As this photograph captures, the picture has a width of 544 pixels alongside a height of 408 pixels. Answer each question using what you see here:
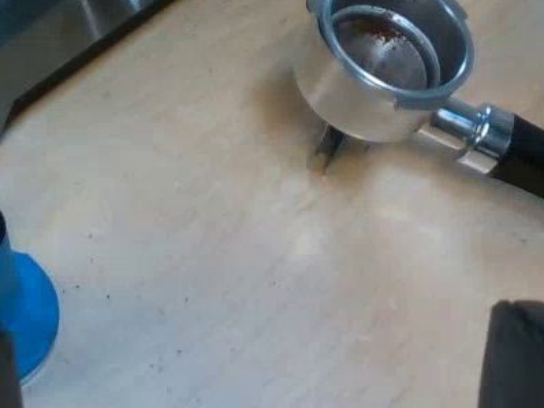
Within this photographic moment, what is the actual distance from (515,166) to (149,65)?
0.155 metres

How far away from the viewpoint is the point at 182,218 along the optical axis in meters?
0.317

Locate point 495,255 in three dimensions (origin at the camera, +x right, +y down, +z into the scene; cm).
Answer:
(8.9, 2.0, 33.6)

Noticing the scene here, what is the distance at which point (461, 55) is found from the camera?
12.15 inches

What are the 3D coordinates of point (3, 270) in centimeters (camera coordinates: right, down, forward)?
(-7.5, 1.9, 23.0)

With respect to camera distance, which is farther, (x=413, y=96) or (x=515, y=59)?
(x=515, y=59)

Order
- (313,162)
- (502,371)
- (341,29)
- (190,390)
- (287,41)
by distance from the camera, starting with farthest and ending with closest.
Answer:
(287,41) → (313,162) → (341,29) → (190,390) → (502,371)

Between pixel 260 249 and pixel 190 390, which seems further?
pixel 260 249

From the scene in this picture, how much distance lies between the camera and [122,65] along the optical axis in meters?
0.350

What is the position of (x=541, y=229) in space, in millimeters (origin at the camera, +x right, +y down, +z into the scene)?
(110, 10, 347)

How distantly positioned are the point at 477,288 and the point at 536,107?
0.103 metres

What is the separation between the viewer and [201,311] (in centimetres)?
29.9

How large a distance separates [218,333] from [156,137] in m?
0.087

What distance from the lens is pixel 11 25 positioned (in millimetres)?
283

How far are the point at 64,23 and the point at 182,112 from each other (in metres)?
0.064

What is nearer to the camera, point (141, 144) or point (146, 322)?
point (146, 322)

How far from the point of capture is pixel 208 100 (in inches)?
13.75

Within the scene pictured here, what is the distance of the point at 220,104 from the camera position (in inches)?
13.75

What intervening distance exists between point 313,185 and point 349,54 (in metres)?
0.055

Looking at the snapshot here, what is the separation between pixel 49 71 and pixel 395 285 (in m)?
0.154

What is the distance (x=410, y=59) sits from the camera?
0.322 meters

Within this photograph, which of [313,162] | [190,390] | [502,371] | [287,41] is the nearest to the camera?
[502,371]

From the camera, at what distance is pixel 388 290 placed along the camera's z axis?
0.319 metres
